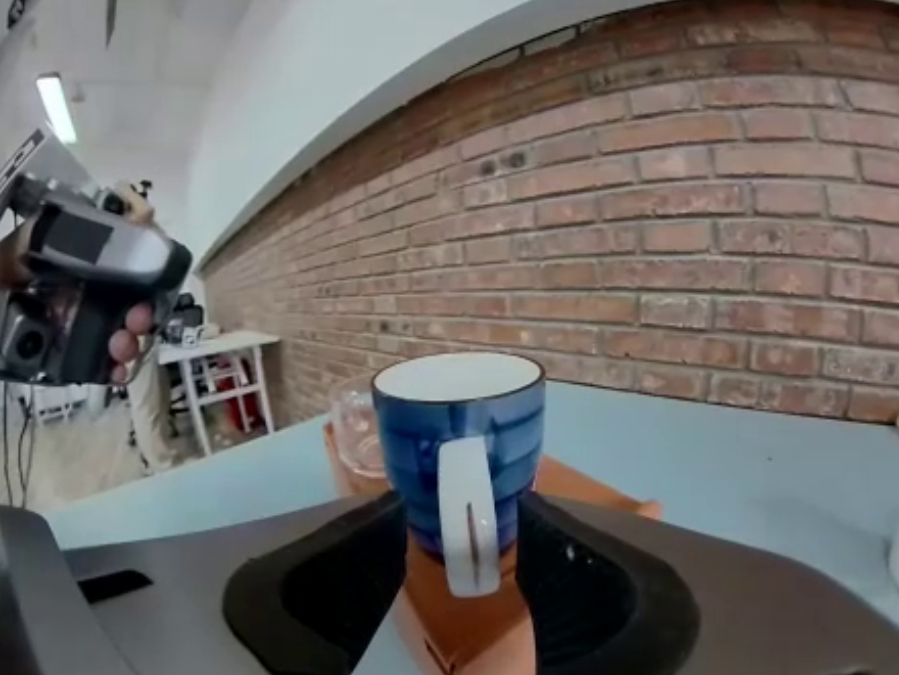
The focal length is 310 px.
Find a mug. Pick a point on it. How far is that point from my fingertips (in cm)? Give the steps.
Where the fingertips would meet: at (438, 493), depth ≈ 10.7 cm
Mug: at (460, 418), depth ≈ 10.6 cm
Ahead = object depth - fingertip depth = 10.6 - 10.7 = -0.1 cm
Right of the fingertips ≈ 0.8 cm
Down from the fingertips ≈ -2.9 cm
Distance = √(ahead² + right² + down²) = √((-0.1)² + 0.8² + (-2.9)²) = 3.0 cm
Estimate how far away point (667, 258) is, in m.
0.422
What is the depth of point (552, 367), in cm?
58.6
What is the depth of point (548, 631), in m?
0.071
